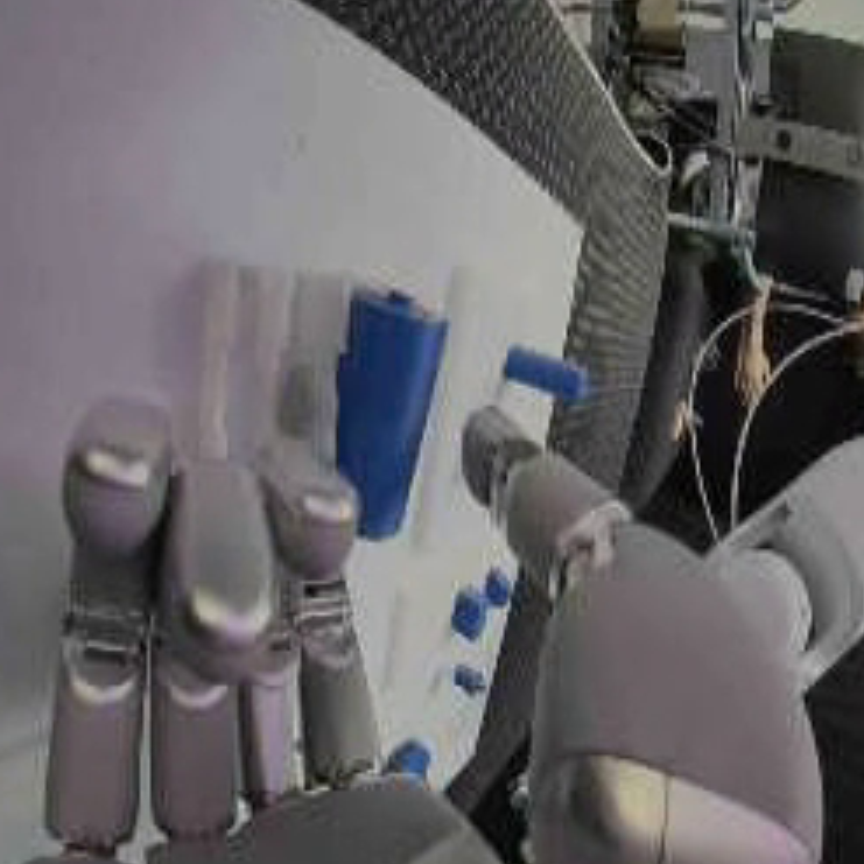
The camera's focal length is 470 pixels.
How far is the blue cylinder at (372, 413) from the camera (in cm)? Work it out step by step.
Real span ≈ 2.8 cm
Edges: (340, 407), (429, 425)
Apparent span = √((429 - 340)² + (425 - 407)²) = 91 px
Distance = focal length × real span / apparent span = 470 × 2.8 / 91 = 14.5 cm
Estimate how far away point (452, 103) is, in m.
0.168
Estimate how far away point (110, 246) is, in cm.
9.4
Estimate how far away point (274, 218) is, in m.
0.126
